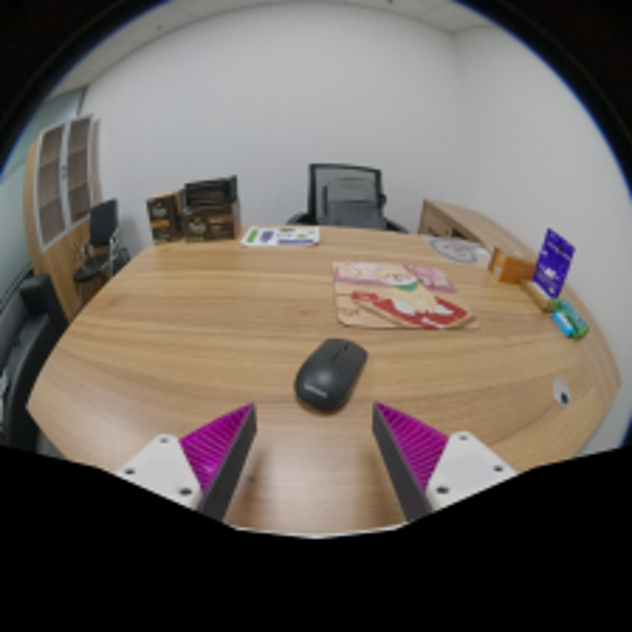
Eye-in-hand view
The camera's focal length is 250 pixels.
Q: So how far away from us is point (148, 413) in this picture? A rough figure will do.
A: 9 in
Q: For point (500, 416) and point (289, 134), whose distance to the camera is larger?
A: point (289, 134)
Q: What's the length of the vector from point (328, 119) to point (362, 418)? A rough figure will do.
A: 71 in
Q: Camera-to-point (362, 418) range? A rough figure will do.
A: 10 in
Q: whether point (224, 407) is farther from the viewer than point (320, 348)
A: nope
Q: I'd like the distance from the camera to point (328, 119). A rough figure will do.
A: 51 in
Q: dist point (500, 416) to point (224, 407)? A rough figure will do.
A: 13 in
